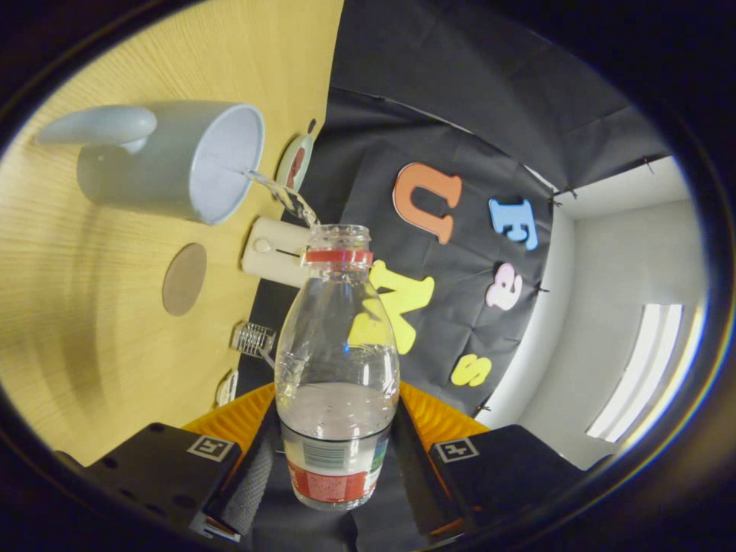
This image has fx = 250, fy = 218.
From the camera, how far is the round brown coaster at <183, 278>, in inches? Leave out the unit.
9.2
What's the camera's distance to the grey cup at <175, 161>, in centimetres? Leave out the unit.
6.7
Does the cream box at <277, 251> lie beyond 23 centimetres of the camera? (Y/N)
Y
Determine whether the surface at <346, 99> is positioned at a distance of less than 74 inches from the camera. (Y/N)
Y
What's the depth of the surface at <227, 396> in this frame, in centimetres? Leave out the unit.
49.6
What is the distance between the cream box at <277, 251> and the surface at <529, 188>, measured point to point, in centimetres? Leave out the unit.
135.0
